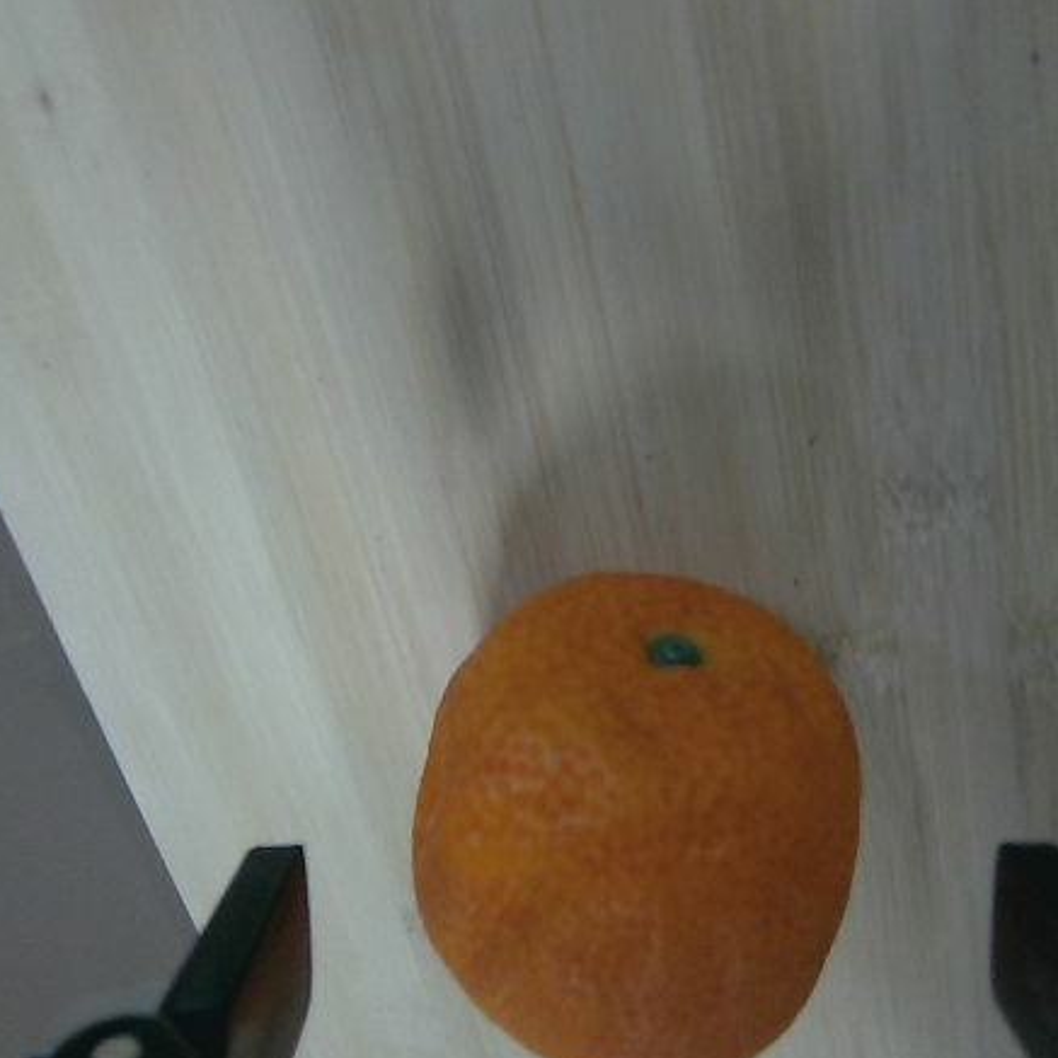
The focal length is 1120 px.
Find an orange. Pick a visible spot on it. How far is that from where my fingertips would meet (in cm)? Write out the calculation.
Where the fingertips would meet: pixel (616, 901), depth ≈ 16.0 cm
Orange: pixel (637, 802), depth ≈ 17.0 cm
Ahead = object depth - fingertip depth = 17.0 - 16.0 = 1.0 cm
Right of the fingertips ≈ 0.4 cm
Down from the fingertips ≈ -1.2 cm
Total distance = √(ahead² + right² + down²) = √(1.0² + 0.4² + (-1.2)²) = 1.6 cm
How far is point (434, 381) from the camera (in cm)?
20.1
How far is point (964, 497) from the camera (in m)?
0.195
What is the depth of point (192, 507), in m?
0.223
